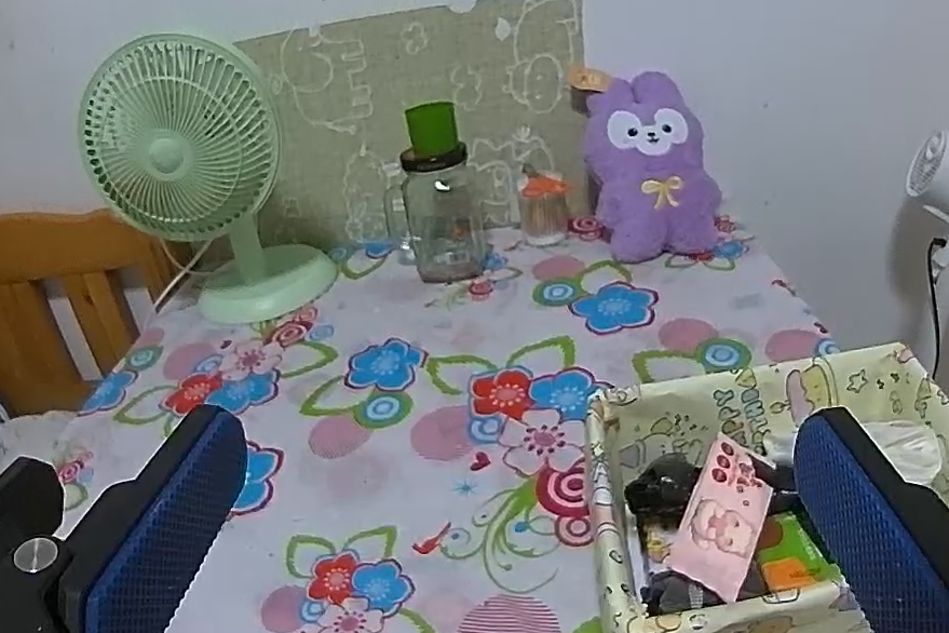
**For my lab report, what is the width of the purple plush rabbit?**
I'd put it at 12 cm.

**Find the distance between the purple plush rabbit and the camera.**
I'd estimate 71 cm.

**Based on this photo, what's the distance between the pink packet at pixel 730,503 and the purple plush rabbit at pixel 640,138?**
It comes to 48 cm.

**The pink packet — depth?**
The camera is 29 cm from the pink packet.

